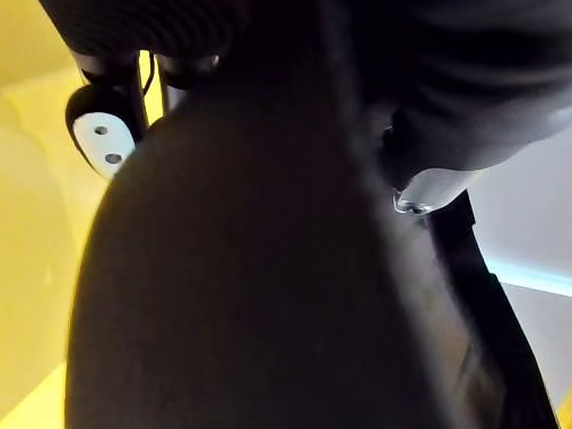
The spot at 167,99 and the spot at 89,413: which one is nearer to the camera?
Answer: The spot at 89,413, I think.
How far is the spot at 361,208 from me, looking through this camera in cm? A rough figure will do.
Answer: Approximately 6 centimeters.
What's the straight distance from the spot at 361,208 over to the spot at 72,366 in cm? A rough figure will do.
Answer: Straight line: 6 centimeters.
how far the spot at 167,99 from the spot at 184,1
In cm, please. A rough figure will do.
Answer: Close to 3 centimeters.
Could you figure out which of the spot at 72,366 and the spot at 89,134 is farther away?
Answer: It's the spot at 89,134.
What's the distance from my viewpoint to the spot at 100,305 in cm? A rough figure will do.
Answer: About 7 centimeters.
